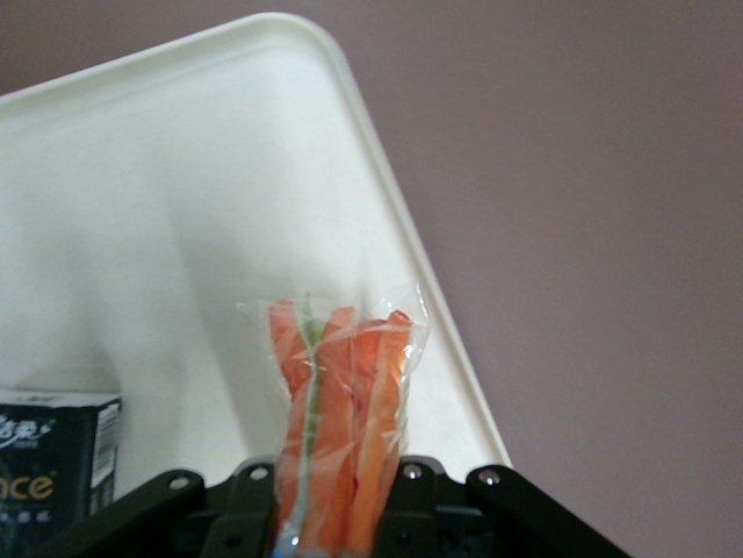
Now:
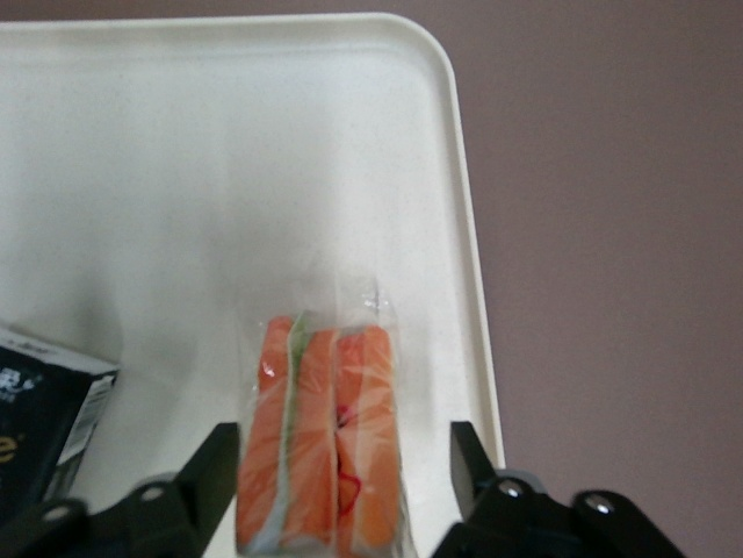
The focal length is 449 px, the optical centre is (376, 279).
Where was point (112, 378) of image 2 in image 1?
[117, 405]
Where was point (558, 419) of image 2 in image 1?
[520, 334]
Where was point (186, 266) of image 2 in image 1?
[153, 292]
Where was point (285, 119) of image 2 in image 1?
[202, 136]
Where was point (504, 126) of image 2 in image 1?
[403, 85]
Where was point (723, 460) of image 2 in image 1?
[675, 330]
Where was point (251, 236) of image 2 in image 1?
[202, 250]
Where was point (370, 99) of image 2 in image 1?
[274, 96]
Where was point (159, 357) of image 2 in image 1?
[154, 377]
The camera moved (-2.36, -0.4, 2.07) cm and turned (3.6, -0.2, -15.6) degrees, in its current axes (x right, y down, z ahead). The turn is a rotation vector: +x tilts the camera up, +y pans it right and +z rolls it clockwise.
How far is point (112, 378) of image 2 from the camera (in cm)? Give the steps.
Same point in image 1: (117, 405)
Lens distortion: small
Without the rotation = (117, 405) rotated by (-3.6, 0.2, 15.6) degrees = (87, 360)
Disparity in x = 87 - 112 = -25 px
Pixels from centre = 87 - 376 = -289 px
Depth = (focal length · move right - pixels from centre · move ahead) / disparity = (449 · (-2.36) - (-289) · 2.07) / (-25) = (-1059.64 - (-598.23)) / (-25) = -461.41 / (-25) = 18.5 cm
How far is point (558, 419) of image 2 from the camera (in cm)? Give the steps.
Same point in image 1: (520, 334)
Lens distortion: small
Without the rotation = (520, 334) rotated by (-3.6, 0.2, 15.6) degrees = (499, 400)
Disparity in x = 499 - 558 = -59 px
Pixels from centre = 499 - 376 = 123 px
Depth = (focal length · move right - pixels from centre · move ahead) / disparity = (449 · (-2.36) - 123 · 2.07) / (-59) = (-1059.64 - 254.61) / (-59) = -1314.25 / (-59) = 22.3 cm
